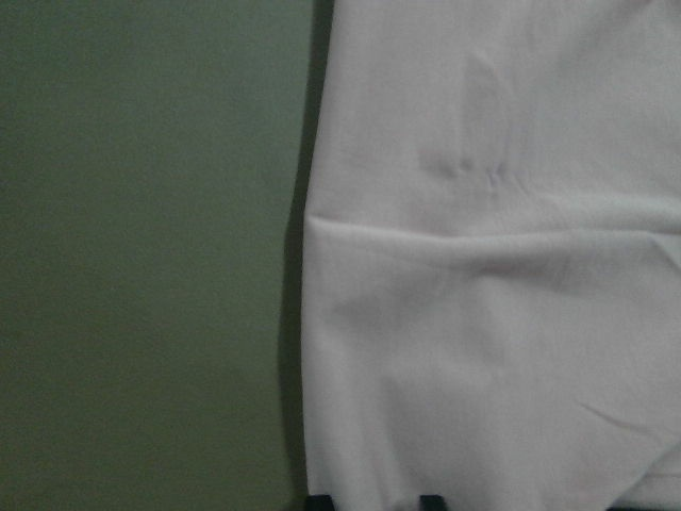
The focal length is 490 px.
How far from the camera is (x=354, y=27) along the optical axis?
0.167 meters

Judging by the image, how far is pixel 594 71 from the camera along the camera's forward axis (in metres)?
0.189

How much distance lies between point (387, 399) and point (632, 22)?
0.174 meters

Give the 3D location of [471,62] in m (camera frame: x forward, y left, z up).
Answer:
(0.176, -0.047, 0.070)

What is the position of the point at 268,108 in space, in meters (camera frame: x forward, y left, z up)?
(0.160, 0.023, 0.048)

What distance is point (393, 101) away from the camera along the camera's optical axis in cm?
16.9

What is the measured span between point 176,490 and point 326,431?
0.048 meters

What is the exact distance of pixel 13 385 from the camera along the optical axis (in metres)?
0.139

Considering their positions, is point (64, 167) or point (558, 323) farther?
point (558, 323)

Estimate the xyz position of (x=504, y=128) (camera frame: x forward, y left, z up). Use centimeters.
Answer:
(17.8, -5.9, 4.7)

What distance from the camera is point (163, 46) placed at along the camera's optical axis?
0.501 ft

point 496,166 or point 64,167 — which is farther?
point 496,166

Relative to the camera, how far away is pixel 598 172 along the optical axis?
18.7cm

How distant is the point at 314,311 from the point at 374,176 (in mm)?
49

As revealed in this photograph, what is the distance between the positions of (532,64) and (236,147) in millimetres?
113

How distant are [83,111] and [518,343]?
0.525 ft

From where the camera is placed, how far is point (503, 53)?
0.180 meters

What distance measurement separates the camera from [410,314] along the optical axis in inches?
6.58

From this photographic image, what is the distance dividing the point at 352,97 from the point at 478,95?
47 mm

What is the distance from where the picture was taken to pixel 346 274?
16.2 centimetres
